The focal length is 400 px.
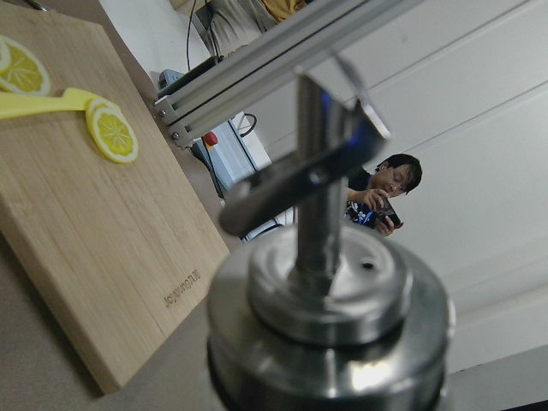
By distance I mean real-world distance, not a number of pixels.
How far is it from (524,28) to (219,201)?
2.29 m

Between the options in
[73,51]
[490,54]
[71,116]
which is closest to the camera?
[71,116]

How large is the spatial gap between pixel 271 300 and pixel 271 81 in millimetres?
377

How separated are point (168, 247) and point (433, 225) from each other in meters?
2.34

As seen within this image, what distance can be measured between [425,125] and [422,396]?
2404mm

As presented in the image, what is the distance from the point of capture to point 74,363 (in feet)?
0.89

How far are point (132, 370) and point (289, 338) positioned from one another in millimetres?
195

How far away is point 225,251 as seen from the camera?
48.6 cm

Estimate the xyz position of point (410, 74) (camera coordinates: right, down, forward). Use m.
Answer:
(0.781, -0.751, 2.283)

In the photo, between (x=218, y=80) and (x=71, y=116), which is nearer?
(x=71, y=116)

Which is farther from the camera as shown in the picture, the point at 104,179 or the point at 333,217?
the point at 104,179

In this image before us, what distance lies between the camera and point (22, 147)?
0.961ft

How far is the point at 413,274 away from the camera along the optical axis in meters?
0.17

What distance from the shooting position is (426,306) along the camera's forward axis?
15.7 cm

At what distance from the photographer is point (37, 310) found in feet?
0.86

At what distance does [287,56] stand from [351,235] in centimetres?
34.3

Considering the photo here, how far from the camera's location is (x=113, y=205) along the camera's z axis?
350 mm

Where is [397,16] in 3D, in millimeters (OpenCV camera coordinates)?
(139, -213, 449)

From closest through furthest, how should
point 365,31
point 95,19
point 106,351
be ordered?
point 106,351, point 365,31, point 95,19

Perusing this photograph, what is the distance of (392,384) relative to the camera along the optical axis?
133 millimetres

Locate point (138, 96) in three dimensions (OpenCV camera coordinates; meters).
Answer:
(-0.162, -0.128, 0.470)

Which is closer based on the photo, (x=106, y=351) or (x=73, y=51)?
(x=106, y=351)

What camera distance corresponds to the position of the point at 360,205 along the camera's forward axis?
1952 mm
